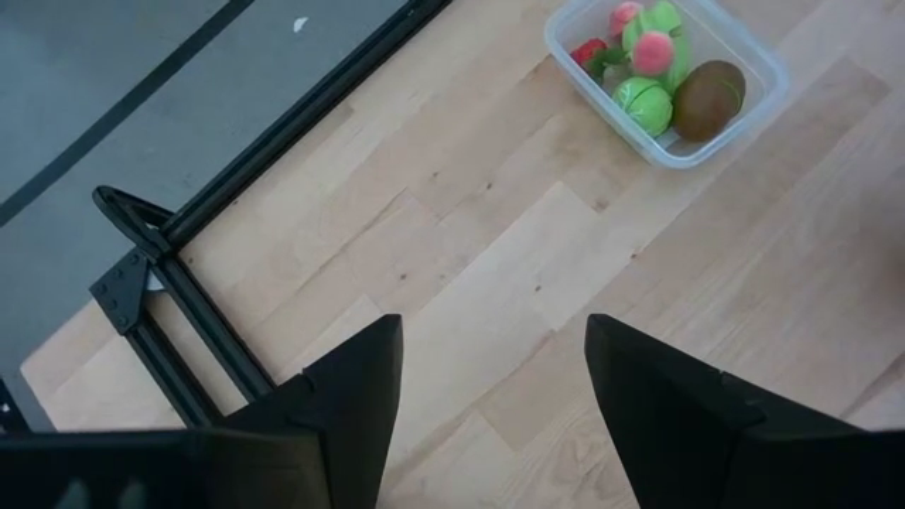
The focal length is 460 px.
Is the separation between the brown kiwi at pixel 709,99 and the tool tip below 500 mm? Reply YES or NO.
YES
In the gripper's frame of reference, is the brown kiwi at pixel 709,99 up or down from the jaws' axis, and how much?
up: 51 mm
